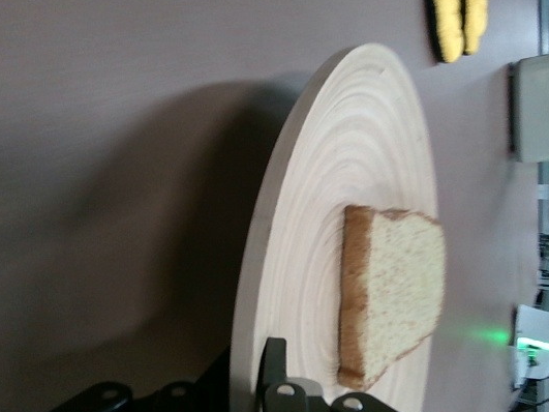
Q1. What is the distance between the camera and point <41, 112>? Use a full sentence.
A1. The z-distance from the camera to point <41, 112> is 139 millimeters.

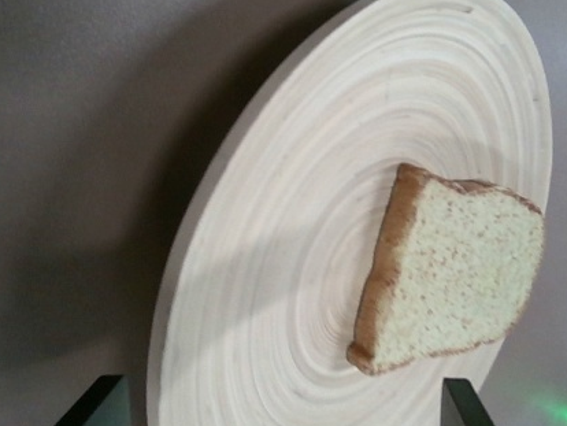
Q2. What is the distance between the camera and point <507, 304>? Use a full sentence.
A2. The z-distance from the camera to point <507, 304> is 351 millimeters.

